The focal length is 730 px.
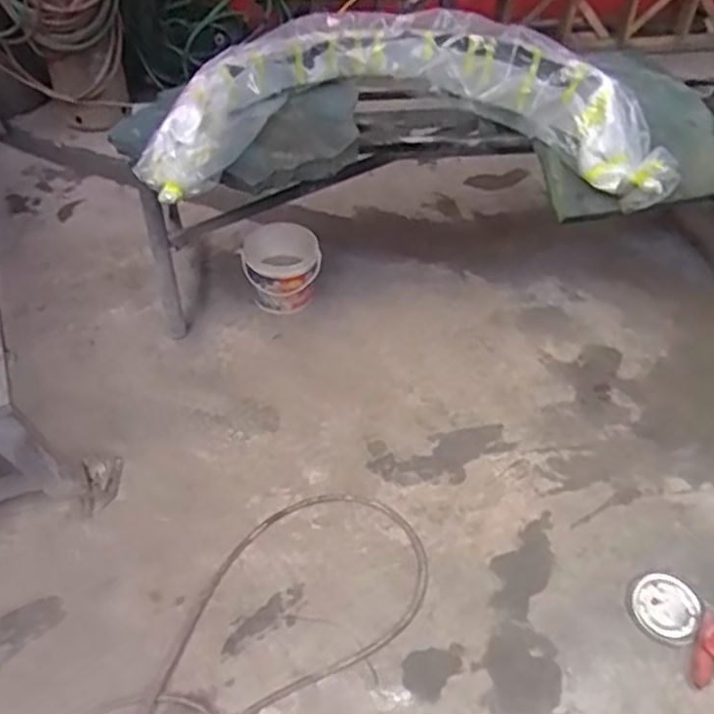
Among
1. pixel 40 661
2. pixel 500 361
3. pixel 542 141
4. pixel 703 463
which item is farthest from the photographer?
pixel 500 361

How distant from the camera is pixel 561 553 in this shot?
1.480 m

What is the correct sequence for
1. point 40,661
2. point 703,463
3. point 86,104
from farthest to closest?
point 86,104 → point 703,463 → point 40,661

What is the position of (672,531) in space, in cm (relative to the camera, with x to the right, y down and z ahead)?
(65.4, 36.1, 150.1)

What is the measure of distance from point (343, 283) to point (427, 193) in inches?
15.46

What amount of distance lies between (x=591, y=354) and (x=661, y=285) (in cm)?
31.0

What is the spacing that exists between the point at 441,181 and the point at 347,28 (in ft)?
2.406

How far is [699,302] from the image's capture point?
72.66 inches

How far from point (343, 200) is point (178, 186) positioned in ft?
2.368

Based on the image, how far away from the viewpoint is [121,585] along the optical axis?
140.9cm

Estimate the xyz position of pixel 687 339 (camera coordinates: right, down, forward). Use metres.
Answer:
(0.811, -0.042, 1.783)

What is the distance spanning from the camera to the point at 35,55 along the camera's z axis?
172.3cm

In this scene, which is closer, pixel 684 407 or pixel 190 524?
pixel 190 524

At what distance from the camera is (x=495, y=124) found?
1516 millimetres

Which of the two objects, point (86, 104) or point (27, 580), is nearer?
point (27, 580)

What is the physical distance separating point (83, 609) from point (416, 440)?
2.510 feet

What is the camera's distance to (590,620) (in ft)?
4.554

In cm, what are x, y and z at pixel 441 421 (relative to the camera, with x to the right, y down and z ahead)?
(19.4, 14.9, 166.5)

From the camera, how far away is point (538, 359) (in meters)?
1.763

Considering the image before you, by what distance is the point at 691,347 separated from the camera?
1768mm

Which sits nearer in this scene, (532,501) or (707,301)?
(532,501)

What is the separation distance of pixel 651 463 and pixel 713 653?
40.9 centimetres

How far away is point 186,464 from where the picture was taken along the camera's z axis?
5.142 ft
